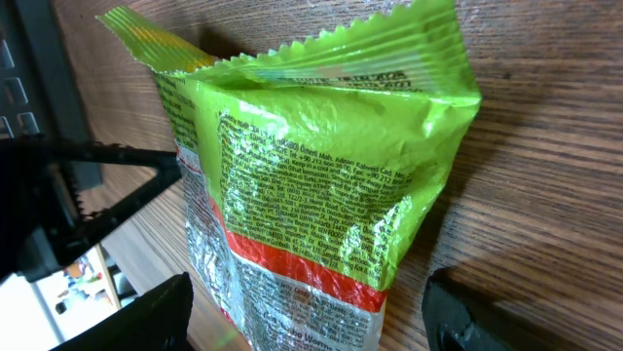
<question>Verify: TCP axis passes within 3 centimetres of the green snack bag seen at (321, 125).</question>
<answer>no</answer>
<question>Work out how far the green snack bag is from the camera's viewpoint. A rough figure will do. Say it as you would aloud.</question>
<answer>eight centimetres</answer>
